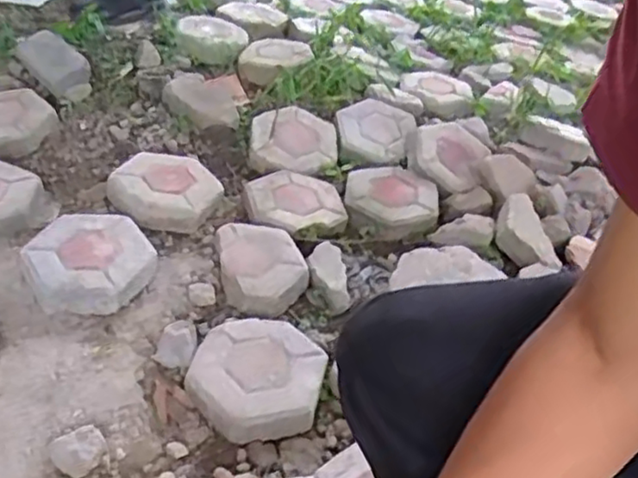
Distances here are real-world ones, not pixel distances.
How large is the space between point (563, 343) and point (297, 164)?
116.9 cm

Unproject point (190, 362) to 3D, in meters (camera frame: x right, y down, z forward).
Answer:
(-0.195, 0.188, 1.022)

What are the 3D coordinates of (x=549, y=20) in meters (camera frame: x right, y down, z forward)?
(0.926, -0.880, 2.694)

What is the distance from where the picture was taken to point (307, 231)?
4.406ft

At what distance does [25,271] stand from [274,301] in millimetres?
421

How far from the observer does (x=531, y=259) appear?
1341 millimetres

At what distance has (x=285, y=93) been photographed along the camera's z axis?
169.5cm

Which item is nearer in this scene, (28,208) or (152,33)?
(28,208)

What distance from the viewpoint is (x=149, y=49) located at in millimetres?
1768

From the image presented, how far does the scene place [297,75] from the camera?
175.5 cm

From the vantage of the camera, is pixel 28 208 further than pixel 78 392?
Yes

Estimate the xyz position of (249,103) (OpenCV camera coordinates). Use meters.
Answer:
(-0.175, -0.342, 1.688)

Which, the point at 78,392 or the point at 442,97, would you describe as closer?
the point at 78,392

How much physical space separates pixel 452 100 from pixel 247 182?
0.738 m

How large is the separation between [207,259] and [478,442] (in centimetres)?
85.9

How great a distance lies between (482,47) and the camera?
221.4 cm

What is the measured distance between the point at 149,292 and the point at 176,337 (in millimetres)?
140

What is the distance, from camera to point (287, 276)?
119.7 cm

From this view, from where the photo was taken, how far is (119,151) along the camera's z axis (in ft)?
4.840

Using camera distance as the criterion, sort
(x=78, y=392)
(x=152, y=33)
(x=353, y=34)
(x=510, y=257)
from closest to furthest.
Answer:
(x=78, y=392)
(x=510, y=257)
(x=152, y=33)
(x=353, y=34)

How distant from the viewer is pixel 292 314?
1.213 m

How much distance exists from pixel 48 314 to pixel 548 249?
37.35 inches

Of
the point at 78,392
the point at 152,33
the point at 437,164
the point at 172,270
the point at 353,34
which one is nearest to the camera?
the point at 78,392
